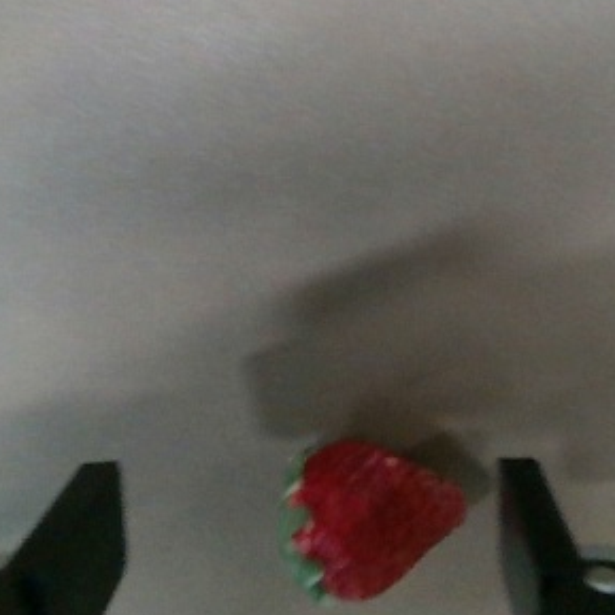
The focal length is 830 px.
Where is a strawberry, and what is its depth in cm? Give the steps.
Location: (373, 518)
Edges: (293, 569), (412, 460)
Size in the image = sqrt((412 - 293)^2 + (569 - 460)^2) = 161 px
Actual size ≈ 3.2 cm
Depth = focal length * actual size / size in the image = 830 * 3.2 / 161 = 16.5 cm
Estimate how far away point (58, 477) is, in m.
0.200
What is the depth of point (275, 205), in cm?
16.8
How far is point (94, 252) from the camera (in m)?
0.179
